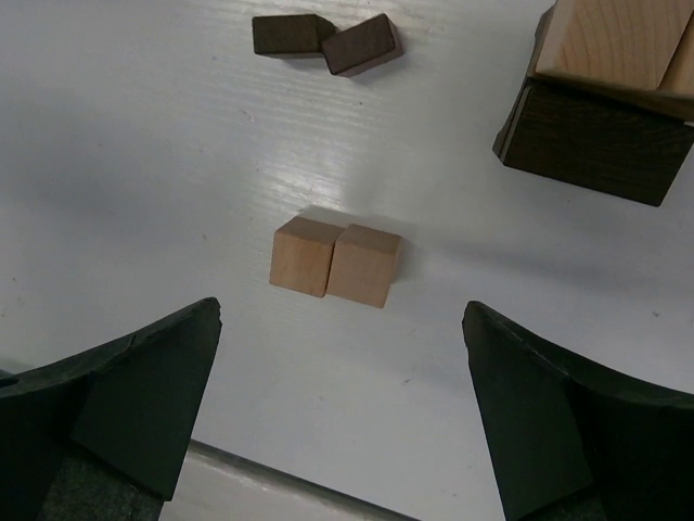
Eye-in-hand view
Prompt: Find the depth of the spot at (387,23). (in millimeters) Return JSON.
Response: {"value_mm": 168}

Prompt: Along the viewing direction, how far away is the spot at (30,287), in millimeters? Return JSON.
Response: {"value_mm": 297}

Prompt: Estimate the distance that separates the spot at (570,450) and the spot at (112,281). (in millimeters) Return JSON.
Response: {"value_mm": 286}

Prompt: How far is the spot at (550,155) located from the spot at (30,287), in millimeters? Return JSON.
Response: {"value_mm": 337}

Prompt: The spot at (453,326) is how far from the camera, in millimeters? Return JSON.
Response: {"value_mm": 240}

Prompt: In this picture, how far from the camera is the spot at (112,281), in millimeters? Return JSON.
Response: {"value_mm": 280}

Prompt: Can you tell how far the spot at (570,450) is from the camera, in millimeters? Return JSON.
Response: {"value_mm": 75}

